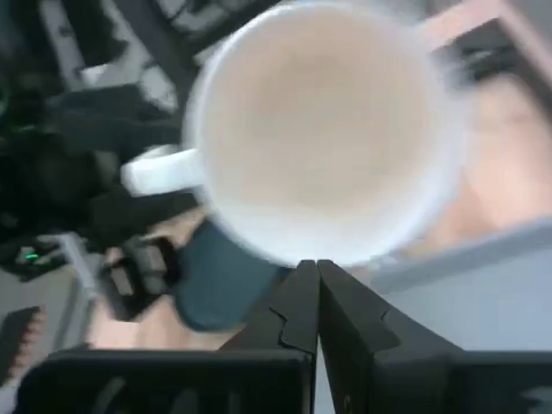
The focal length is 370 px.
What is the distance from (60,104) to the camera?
0.172 metres

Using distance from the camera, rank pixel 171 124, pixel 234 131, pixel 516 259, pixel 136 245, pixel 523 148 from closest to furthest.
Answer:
pixel 234 131
pixel 171 124
pixel 136 245
pixel 516 259
pixel 523 148

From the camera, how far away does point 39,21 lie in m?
0.183

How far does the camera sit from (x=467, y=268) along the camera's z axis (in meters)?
0.365

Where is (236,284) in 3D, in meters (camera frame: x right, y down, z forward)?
(-0.052, 0.103, 0.500)

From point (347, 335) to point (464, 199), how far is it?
1.261 ft

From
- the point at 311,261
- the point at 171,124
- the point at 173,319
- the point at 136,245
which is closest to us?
the point at 311,261

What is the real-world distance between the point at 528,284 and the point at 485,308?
1.66 inches

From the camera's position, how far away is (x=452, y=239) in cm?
38.8

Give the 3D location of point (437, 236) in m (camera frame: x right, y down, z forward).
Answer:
(0.173, 0.031, 0.398)

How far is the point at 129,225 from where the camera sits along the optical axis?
0.202 metres

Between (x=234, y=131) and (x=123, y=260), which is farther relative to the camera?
(x=123, y=260)

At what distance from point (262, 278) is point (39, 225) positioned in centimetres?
30.9

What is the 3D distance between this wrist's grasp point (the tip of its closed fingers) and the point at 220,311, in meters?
0.403

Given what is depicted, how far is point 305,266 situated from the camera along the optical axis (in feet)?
0.331

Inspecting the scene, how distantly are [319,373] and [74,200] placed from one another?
11.73 inches

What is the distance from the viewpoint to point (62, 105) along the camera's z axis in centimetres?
17.2

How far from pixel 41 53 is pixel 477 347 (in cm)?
38.3

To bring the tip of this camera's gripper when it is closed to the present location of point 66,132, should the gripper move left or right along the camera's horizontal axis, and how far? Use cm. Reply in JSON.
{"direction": "left", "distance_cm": 11.0}

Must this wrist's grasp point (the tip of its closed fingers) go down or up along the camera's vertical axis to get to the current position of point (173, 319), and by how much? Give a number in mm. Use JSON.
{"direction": "down", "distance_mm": 142}

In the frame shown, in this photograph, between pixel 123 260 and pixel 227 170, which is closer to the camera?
pixel 227 170

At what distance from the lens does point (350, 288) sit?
0.278 feet

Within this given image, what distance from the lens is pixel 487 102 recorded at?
1.484 ft

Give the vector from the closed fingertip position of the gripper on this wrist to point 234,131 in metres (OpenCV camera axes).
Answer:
(-0.026, -0.046, 0.024)

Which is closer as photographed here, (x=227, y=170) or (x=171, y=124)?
(x=227, y=170)

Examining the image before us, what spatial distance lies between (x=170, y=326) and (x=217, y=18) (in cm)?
70.6

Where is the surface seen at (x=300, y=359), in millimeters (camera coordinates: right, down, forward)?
(2, 14, 35)
